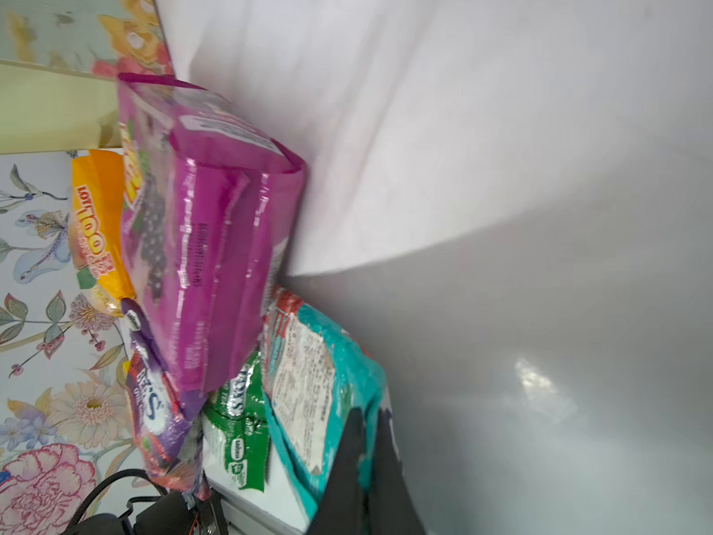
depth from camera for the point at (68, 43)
21.7 centimetres

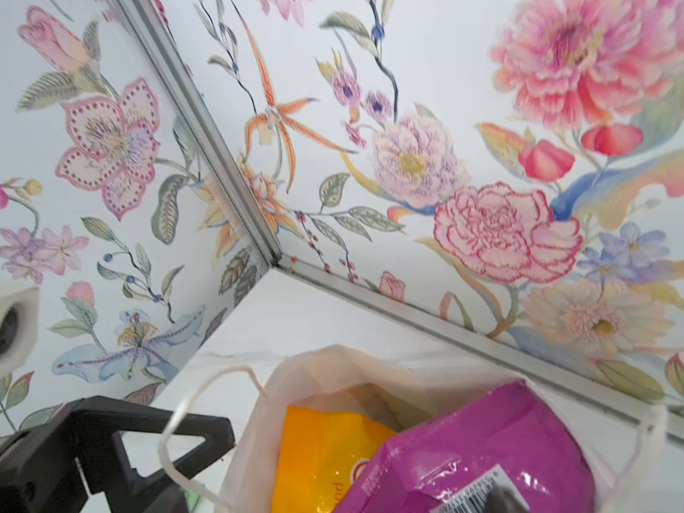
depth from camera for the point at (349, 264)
68.1 centimetres

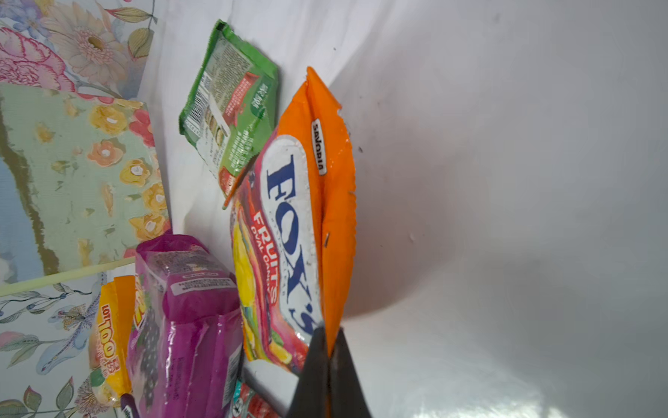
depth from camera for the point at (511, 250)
10.4 centimetres

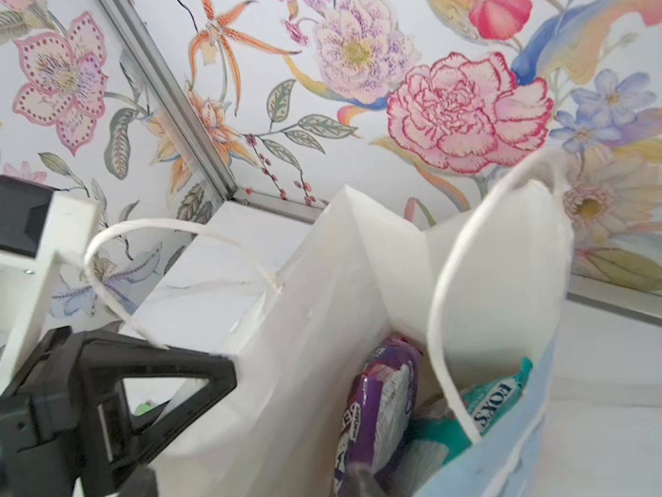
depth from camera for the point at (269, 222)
70.2 centimetres

